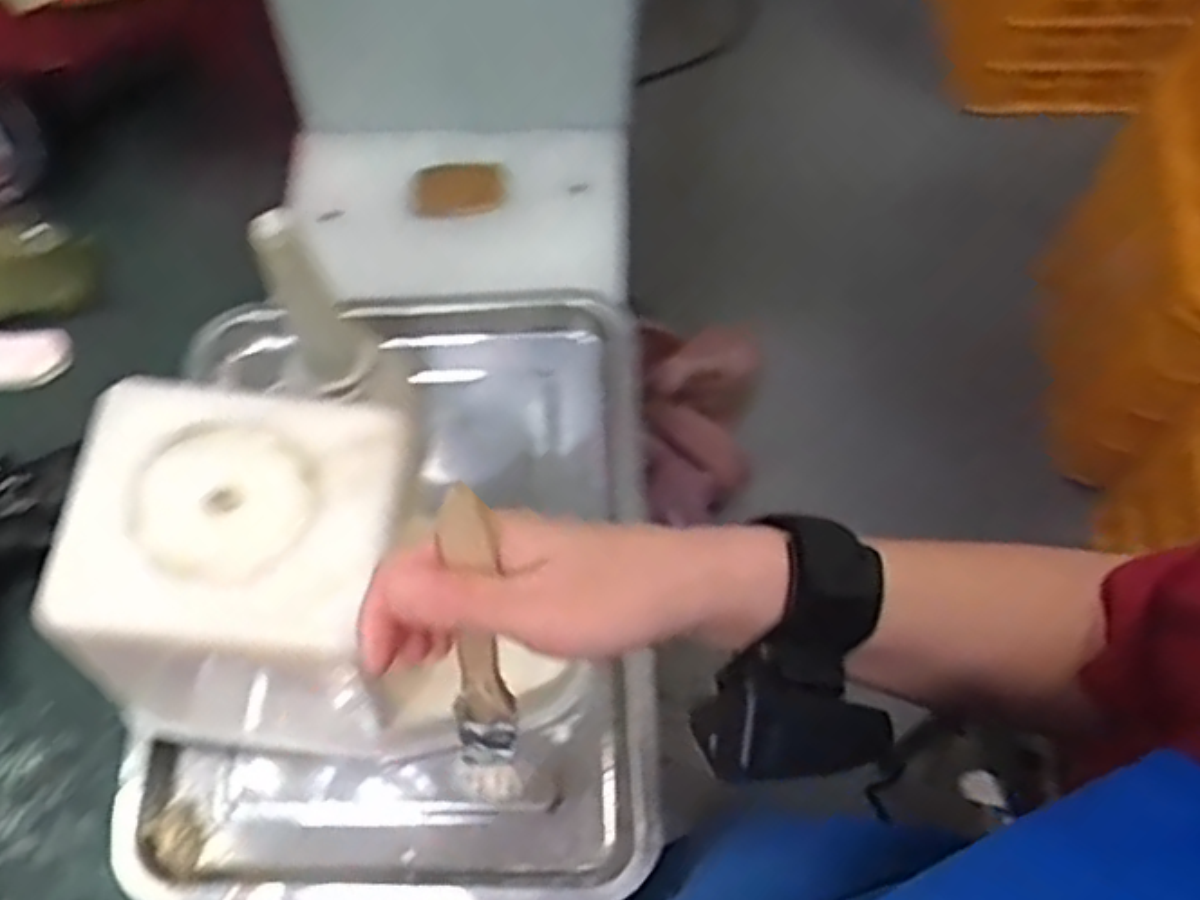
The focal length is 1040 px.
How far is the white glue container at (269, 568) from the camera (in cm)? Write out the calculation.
Opposite edges: (75, 665), (445, 665)
True size parallel to the image plane ≈ 18.9 cm
Size in the image = 445 - 75 = 370 px
Distance = focal length × true size / size in the image = 1040 × 18.9 / 370 = 53.1 cm
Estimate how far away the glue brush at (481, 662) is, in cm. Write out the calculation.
Opposite edges: (458, 484), (497, 801)
True size parallel to the image plane ≈ 11.3 cm
Size in the image = √((497 - 458)² + (801 - 484)²) = 319 px
Distance = focal length × true size / size in the image = 1040 × 11.3 / 319 = 36.8 cm
